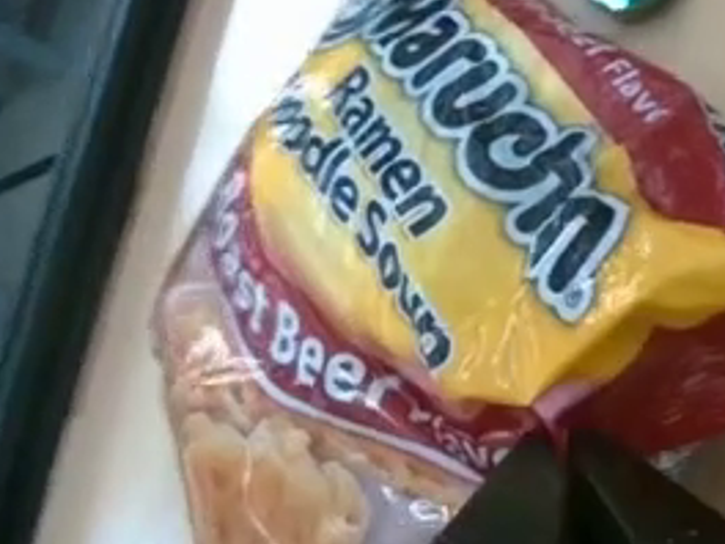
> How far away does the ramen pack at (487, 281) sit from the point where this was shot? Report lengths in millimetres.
Roughly 109 millimetres.
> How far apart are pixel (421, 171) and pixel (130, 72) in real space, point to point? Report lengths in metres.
Roughly 0.214 metres.
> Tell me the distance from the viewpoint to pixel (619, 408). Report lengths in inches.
Roughly 3.9 inches.
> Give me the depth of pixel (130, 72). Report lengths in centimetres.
Roughly 31.3 centimetres.
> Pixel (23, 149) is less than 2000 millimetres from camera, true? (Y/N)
N.
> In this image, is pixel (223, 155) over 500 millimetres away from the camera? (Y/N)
N.
